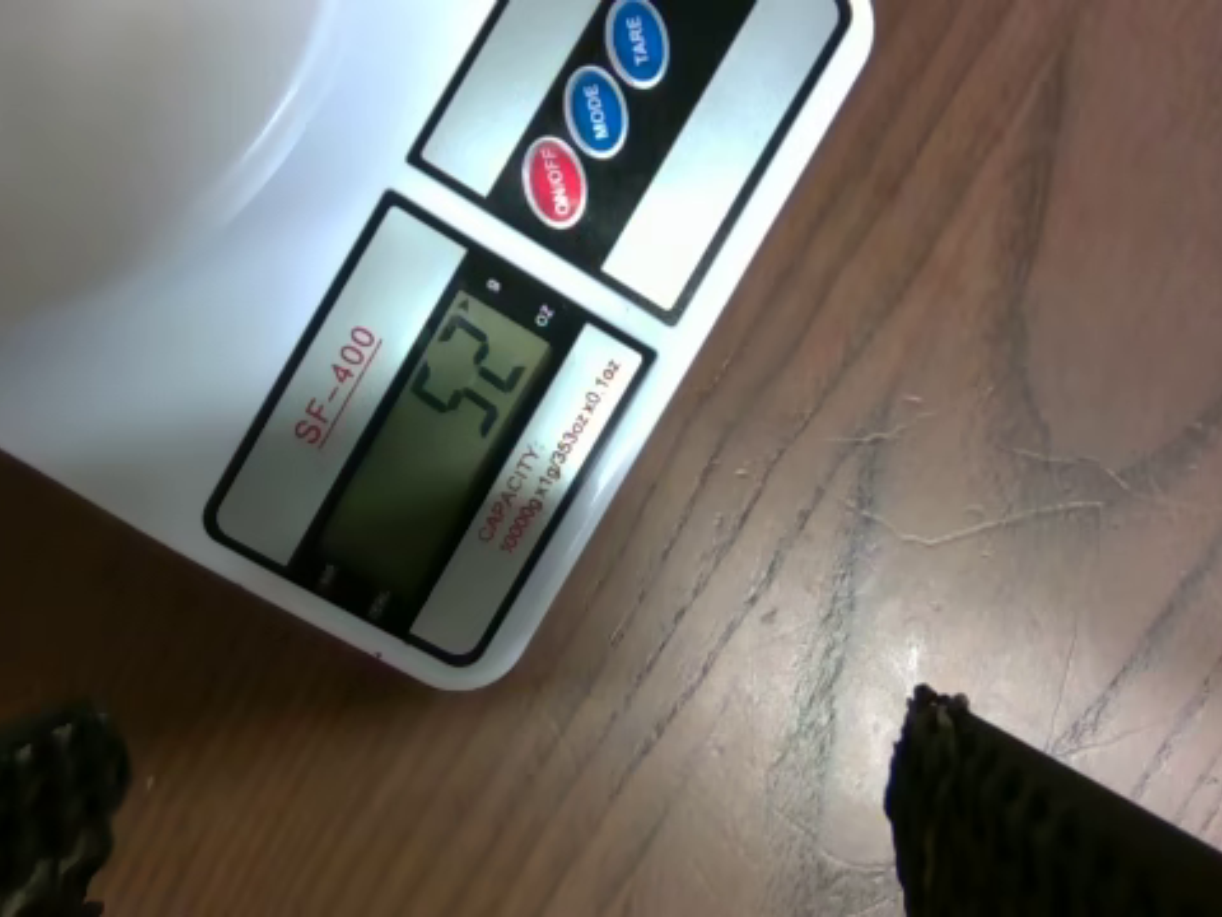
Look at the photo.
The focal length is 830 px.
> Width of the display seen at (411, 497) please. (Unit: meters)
0.019 m, roughly.
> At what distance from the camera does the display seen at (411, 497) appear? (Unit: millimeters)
Maybe 148 mm.
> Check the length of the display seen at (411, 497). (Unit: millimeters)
It comes to about 53 mm.
